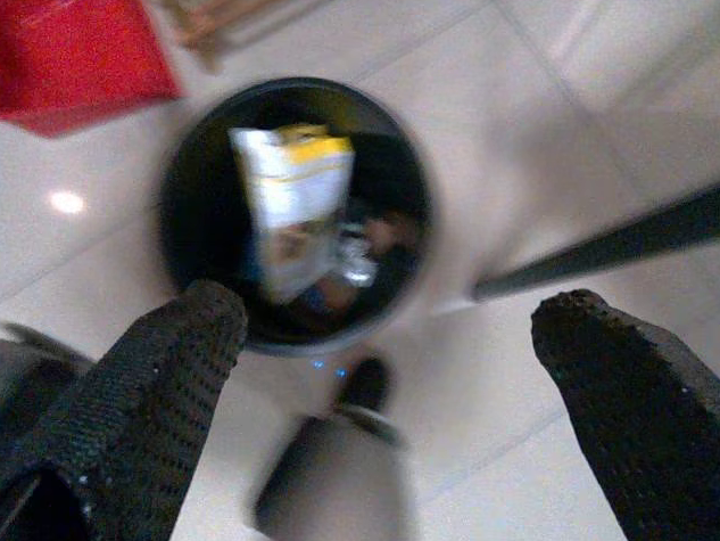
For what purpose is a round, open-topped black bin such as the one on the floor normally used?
It is normally used for collecting rubbish.
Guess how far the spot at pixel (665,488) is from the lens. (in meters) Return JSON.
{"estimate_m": 0.066}
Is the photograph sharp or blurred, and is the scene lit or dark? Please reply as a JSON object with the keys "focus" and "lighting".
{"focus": "blurred", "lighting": "lit"}
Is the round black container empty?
No, the round black container has several items inside it.
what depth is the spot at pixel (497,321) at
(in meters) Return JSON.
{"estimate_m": 0.646}
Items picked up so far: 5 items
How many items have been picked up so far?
5 items
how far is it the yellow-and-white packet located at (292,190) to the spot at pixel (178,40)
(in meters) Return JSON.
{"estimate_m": 0.349}
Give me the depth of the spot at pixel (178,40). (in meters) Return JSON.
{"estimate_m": 0.645}
